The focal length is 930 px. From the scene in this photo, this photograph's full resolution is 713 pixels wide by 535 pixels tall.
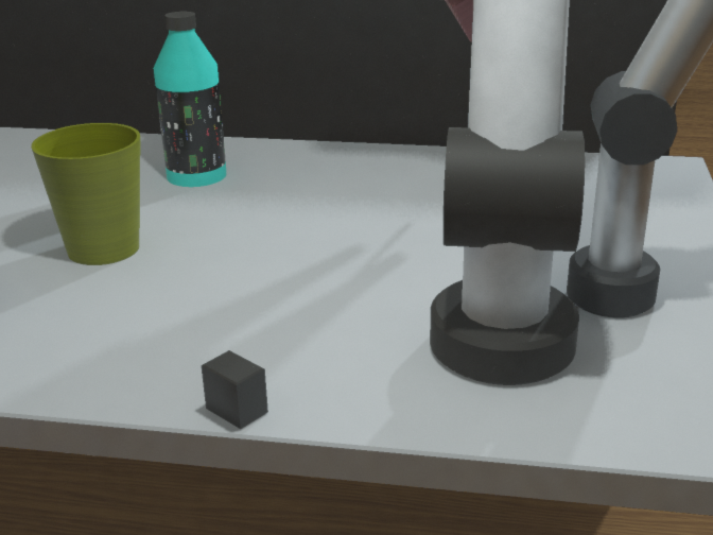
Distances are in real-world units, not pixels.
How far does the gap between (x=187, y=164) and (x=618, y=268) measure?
18.50 inches

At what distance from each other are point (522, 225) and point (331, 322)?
194 millimetres

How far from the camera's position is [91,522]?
1.572 metres

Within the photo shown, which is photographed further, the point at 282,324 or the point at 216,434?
the point at 282,324

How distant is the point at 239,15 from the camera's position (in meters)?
1.355

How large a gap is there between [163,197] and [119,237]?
14.7 cm

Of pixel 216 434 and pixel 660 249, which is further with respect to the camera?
pixel 660 249

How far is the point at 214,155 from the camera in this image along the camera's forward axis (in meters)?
0.987

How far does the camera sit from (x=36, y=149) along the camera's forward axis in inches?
31.79

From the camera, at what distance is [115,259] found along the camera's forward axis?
83.5 cm

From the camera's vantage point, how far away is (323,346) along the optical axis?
70.6 cm

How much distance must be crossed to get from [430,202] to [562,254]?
0.164 meters

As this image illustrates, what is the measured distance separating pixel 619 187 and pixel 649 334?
116 millimetres

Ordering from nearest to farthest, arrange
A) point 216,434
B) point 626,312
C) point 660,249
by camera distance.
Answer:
point 216,434
point 626,312
point 660,249

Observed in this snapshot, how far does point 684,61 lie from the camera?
64.9 cm

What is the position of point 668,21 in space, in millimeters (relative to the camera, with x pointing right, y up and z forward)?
(217, 171, 645)

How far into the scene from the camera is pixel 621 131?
667 mm

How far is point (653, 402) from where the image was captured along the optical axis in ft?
2.079

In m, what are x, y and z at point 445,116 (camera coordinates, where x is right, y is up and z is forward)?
(0.130, 0.222, 1.371)

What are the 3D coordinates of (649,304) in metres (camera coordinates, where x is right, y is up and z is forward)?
(0.232, -0.029, 0.735)

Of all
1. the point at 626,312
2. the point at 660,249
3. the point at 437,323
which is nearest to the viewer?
the point at 437,323

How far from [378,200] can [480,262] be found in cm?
32.1

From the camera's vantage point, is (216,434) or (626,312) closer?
(216,434)
